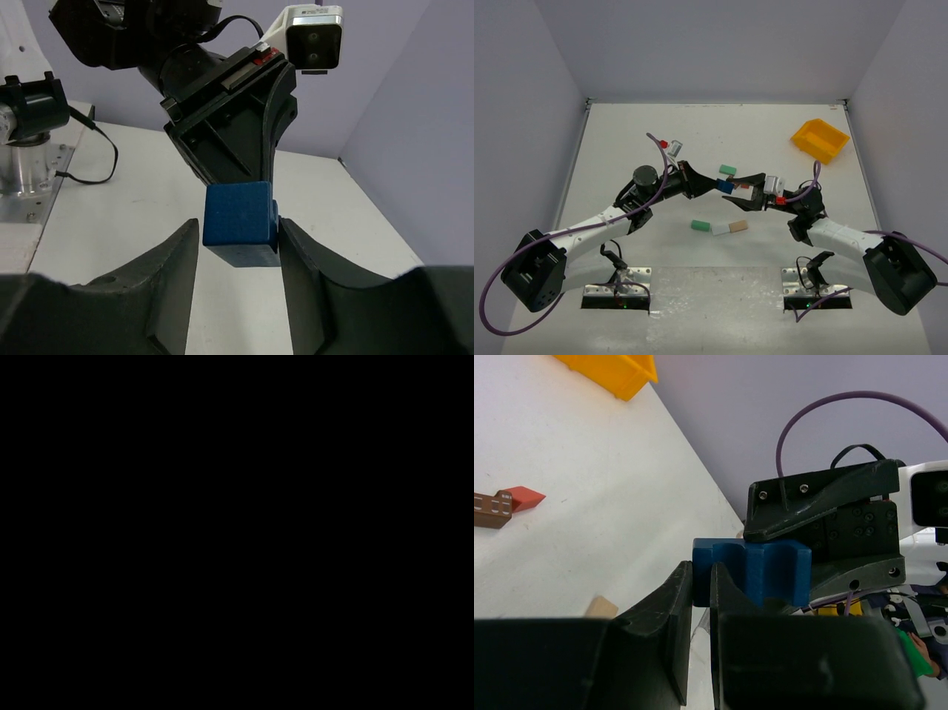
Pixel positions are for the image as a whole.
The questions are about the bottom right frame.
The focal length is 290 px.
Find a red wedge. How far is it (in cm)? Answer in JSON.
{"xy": [524, 496], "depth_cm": 31.1}
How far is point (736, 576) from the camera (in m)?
0.152
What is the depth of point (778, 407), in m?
0.637
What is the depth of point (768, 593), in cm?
16.0
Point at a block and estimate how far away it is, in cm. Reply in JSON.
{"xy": [770, 569], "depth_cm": 16.0}
